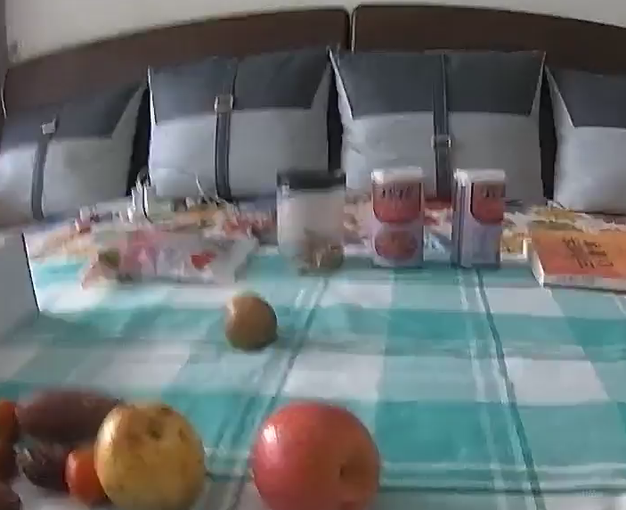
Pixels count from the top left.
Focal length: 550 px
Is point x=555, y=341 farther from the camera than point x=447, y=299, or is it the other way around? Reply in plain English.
Depth comparison of point x=555, y=341 and point x=447, y=299: the farther is point x=447, y=299.
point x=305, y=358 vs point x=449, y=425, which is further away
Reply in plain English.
Checking point x=305, y=358 against point x=449, y=425, the farther from the camera turns out to be point x=305, y=358.
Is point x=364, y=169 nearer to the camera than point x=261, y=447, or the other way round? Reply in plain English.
Out of point x=261, y=447 and point x=364, y=169, closest to the camera is point x=261, y=447.
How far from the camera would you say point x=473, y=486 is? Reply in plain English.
Point x=473, y=486 appears at a camera distance of 29.1 centimeters.
